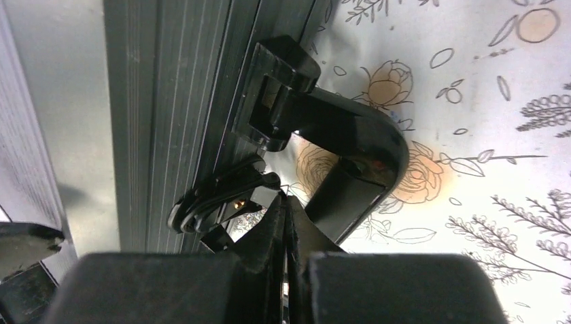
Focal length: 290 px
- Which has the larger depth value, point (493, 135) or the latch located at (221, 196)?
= latch located at (221, 196)
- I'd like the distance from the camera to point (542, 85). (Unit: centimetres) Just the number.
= 8.8
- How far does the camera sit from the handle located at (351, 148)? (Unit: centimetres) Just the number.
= 10.6
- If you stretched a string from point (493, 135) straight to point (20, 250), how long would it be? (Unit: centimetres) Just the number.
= 17.5
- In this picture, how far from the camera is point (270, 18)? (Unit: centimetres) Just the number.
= 8.6
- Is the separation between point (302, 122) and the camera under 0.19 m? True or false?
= true
